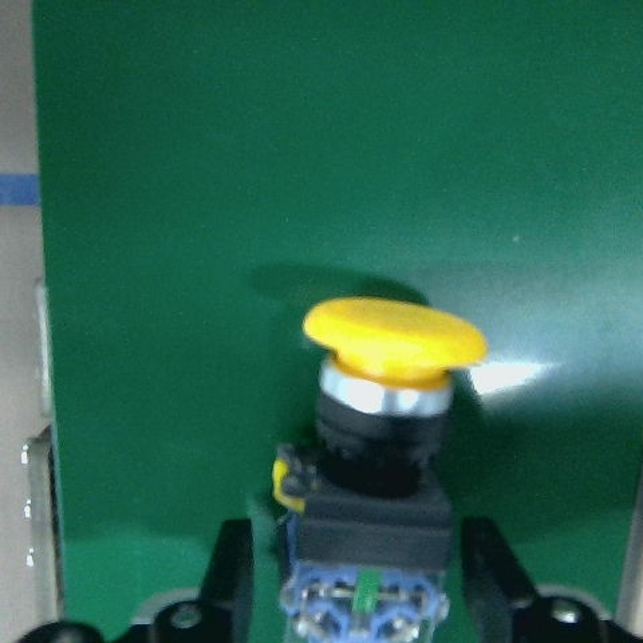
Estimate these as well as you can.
Work out how much the end effector should move sideways and vertically to point at the yellow-capped button at pixel (389, 342). I need it in millimetres. Answer in JSON. Use signs: + is left and up.
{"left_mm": -3, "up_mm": 57}
